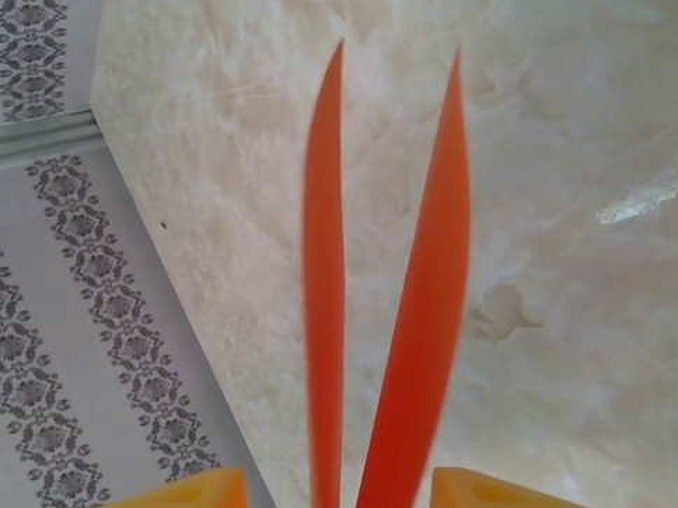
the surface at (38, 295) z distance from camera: 67.5 cm
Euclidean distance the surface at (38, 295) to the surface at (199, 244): 25.0 cm
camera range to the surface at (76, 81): 67.0 cm
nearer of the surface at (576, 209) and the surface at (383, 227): The surface at (576, 209)
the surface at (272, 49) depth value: 36.2 cm
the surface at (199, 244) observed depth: 58.5 cm
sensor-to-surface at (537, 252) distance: 25.0 cm
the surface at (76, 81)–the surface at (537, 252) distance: 61.9 cm
